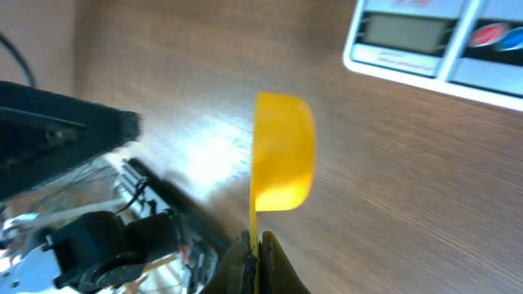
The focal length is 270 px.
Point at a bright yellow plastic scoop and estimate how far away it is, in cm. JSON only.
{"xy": [283, 145], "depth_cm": 11.8}
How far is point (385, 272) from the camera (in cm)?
23.6
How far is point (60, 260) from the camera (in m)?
0.28
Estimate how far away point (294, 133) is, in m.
0.12
